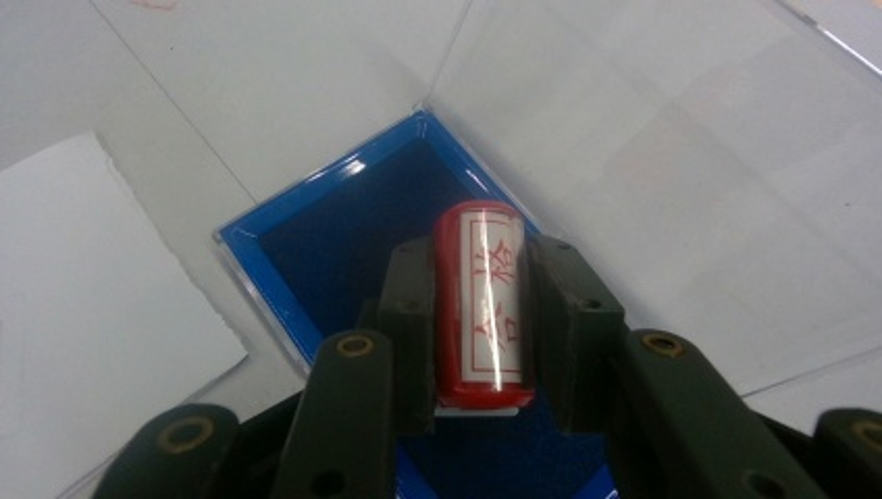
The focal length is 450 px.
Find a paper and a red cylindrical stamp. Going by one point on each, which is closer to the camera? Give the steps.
Paper: pixel (117, 339), depth ≈ 13.9 cm
Red cylindrical stamp: pixel (481, 358), depth ≈ 8.7 cm
Comparison: 8.7 < 13.9
Closer: red cylindrical stamp
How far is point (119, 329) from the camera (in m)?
0.140
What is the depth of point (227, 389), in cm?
13.7
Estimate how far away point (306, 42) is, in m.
0.190
